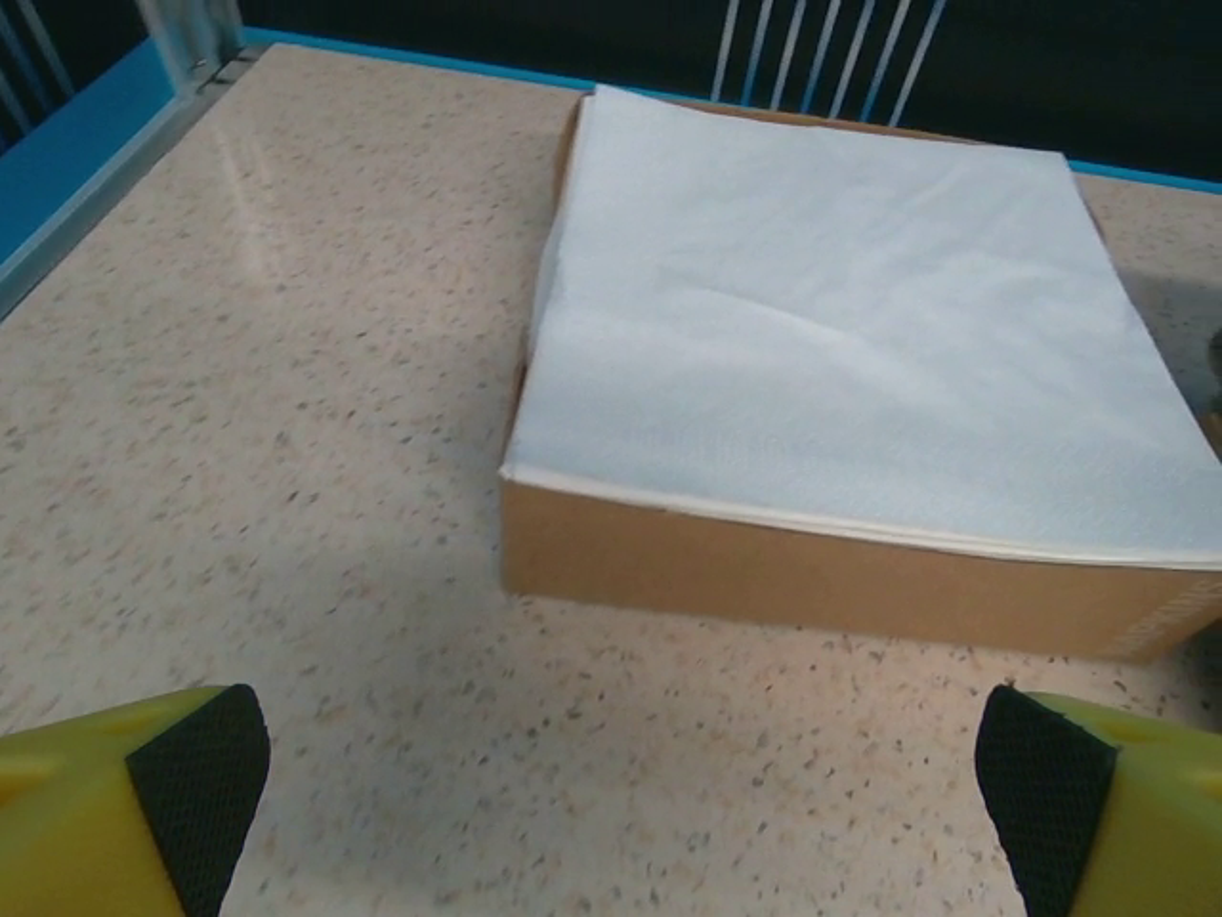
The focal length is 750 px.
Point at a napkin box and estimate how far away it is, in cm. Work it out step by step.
Location: (841, 574)
Edge pixels: (502, 536), (1205, 625)
Size in the image = sqrt((1205 - 502)**2 + (625 - 536)**2) = 709 px
Actual size ~ 19.5 cm
Distance from the camera = focal length * actual size / size in the image = 750 * 19.5 / 709 = 20.6 cm
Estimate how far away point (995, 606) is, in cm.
20.3
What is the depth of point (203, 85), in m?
0.437
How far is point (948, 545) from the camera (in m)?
0.183
